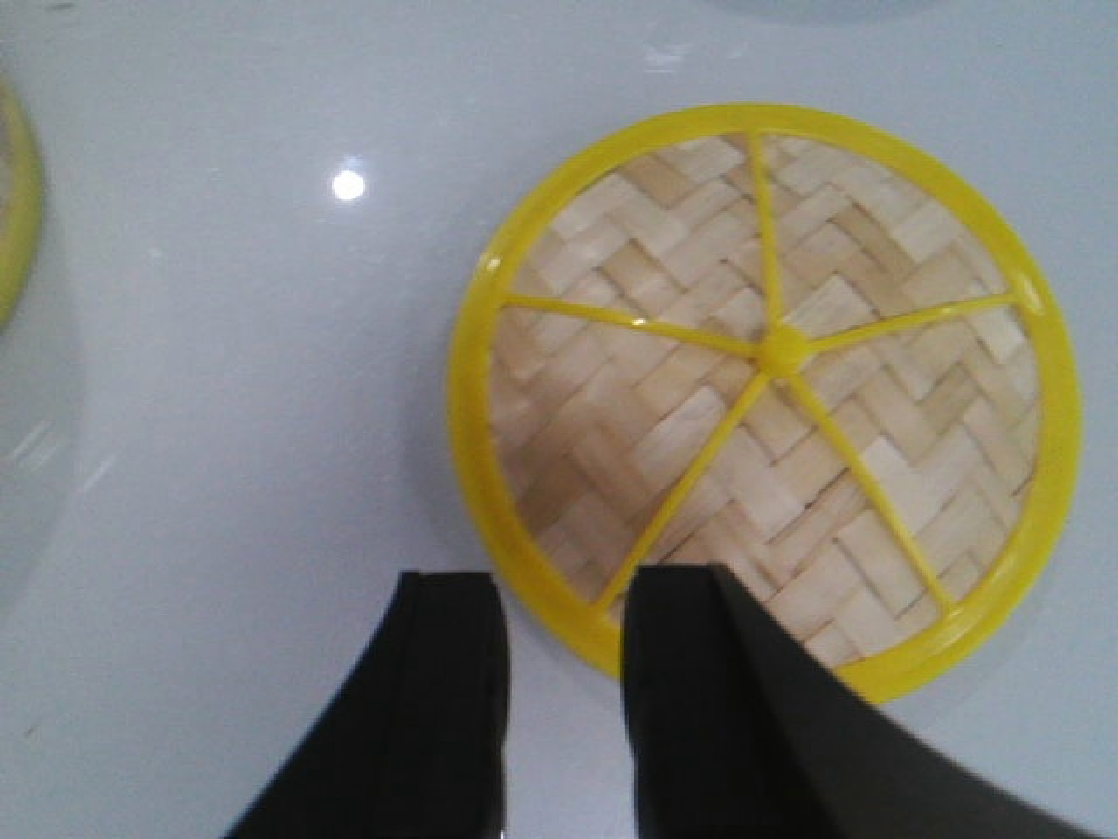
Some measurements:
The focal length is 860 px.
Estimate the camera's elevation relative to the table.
31.0 centimetres
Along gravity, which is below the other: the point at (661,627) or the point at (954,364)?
the point at (954,364)
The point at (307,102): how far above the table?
0.0 centimetres
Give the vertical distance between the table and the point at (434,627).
20.8 centimetres
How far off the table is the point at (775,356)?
4.3 centimetres
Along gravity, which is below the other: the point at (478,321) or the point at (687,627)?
the point at (478,321)
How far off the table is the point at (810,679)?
22.1 centimetres
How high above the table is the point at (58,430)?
0.0 centimetres
